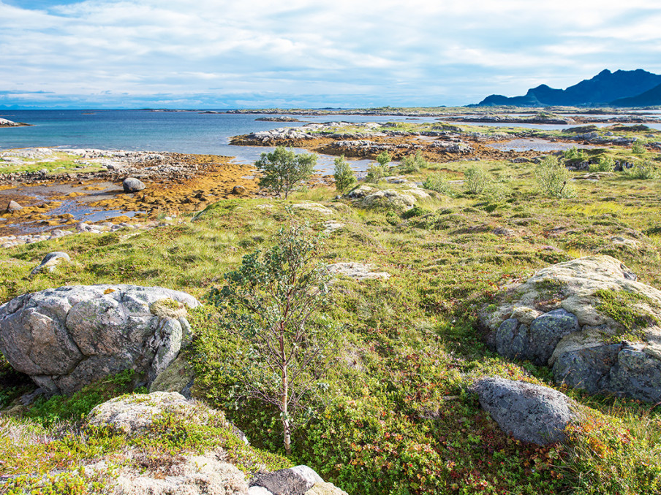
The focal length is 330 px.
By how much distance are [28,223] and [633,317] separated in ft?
186

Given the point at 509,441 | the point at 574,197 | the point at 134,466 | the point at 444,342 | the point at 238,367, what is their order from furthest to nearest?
1. the point at 574,197
2. the point at 444,342
3. the point at 238,367
4. the point at 509,441
5. the point at 134,466

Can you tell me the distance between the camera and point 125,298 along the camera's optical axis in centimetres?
1169

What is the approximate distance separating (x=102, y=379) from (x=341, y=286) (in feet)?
30.4

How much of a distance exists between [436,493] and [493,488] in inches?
46.6

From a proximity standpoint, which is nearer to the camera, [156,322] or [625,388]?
[625,388]

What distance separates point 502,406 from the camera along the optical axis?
26.9 ft

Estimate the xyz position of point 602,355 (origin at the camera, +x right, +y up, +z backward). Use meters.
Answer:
(7.75, -3.10, -9.00)

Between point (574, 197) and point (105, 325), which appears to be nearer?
point (105, 325)

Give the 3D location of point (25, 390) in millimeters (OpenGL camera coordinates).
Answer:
(-10032, -4746, -11270)

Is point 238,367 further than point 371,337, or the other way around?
point 371,337

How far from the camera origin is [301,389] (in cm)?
866

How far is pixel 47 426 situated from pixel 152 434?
4188 millimetres

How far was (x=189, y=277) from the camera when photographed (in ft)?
56.8

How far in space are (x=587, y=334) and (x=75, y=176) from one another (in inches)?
3292

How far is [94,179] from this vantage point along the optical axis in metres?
66.7

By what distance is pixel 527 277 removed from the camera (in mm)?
13634

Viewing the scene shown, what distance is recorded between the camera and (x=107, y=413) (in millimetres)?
7298

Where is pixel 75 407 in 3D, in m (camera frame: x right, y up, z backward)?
(-6.94, -4.39, -9.28)

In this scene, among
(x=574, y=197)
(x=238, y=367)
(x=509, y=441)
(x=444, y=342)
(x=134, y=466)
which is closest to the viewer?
(x=134, y=466)

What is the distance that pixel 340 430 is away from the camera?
8314 mm

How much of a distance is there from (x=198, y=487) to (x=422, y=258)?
15.8m

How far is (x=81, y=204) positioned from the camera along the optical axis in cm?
5081
